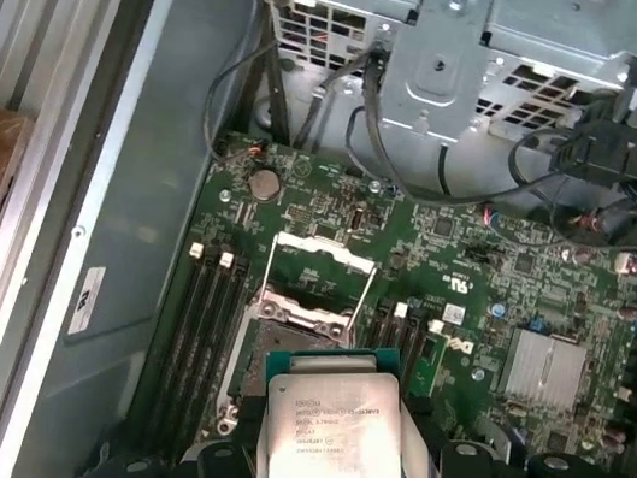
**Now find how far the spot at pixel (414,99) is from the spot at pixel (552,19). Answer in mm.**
83

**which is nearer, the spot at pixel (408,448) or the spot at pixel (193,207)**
spot at pixel (408,448)

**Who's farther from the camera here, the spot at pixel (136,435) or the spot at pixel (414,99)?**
spot at pixel (136,435)

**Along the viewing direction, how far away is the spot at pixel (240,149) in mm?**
322

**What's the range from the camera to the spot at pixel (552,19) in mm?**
245

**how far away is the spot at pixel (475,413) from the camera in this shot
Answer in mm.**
314

